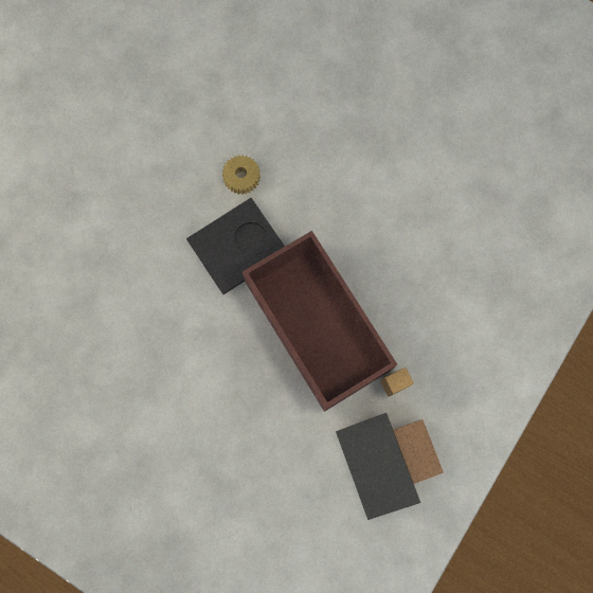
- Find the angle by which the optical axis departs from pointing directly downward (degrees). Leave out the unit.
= 11
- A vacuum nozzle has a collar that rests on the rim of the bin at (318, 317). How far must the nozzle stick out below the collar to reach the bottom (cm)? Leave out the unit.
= 6.5
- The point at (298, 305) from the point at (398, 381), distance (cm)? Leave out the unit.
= 17.1
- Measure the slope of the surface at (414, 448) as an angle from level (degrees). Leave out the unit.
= 0
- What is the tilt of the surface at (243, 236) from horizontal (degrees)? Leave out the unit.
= 1
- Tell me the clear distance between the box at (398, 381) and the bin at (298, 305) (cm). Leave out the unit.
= 0.4
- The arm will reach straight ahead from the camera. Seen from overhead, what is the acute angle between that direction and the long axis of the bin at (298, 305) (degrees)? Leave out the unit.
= 29
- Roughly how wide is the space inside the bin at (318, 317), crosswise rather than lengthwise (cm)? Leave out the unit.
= 9.2
